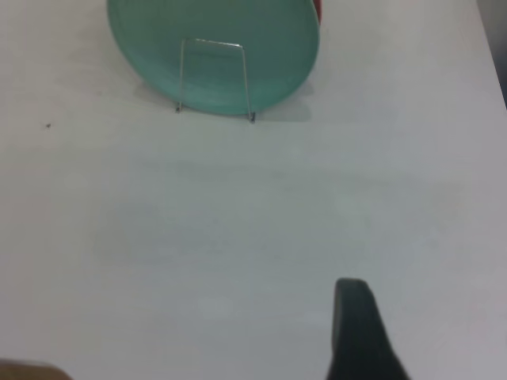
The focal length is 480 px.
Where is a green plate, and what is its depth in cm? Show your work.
Position in the image: (277, 32)
Edges: (126, 57), (315, 57)
Apparent span = 315 - 126 = 189 px
Physical span ≈ 20.3 cm
Distance from the camera = focal length · physical span / apparent span = 480 · 20.3 / 189 = 51.6 cm
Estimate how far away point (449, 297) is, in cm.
45.2
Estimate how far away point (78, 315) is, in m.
0.425
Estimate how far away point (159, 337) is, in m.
0.419
